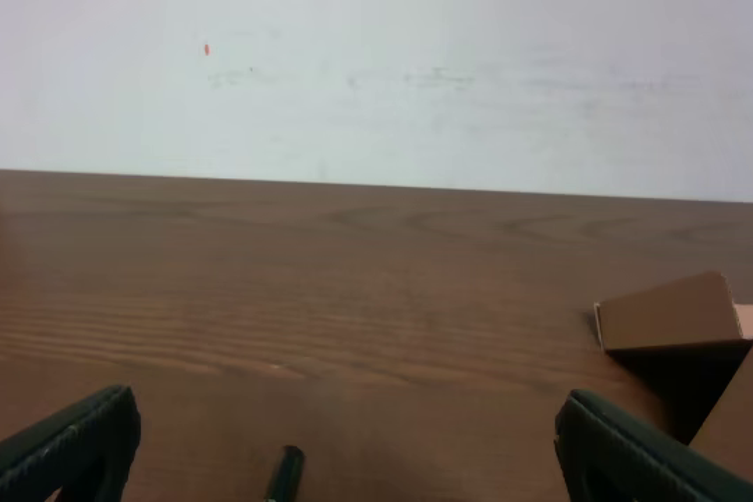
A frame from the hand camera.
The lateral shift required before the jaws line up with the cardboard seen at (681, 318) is 8.2in right.
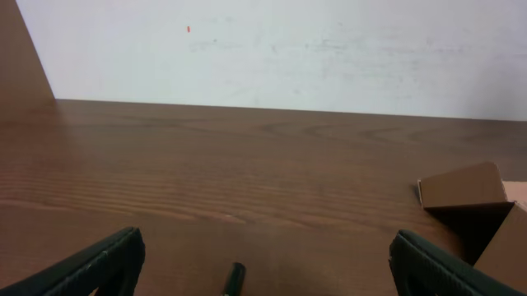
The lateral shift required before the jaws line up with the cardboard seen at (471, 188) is 8.4in right.
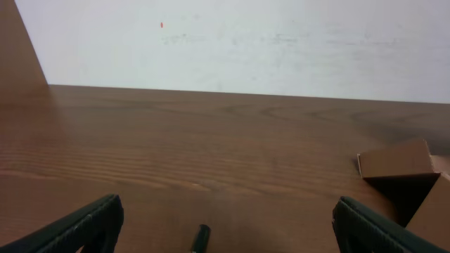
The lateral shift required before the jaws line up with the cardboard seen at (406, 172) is 8.4in right.
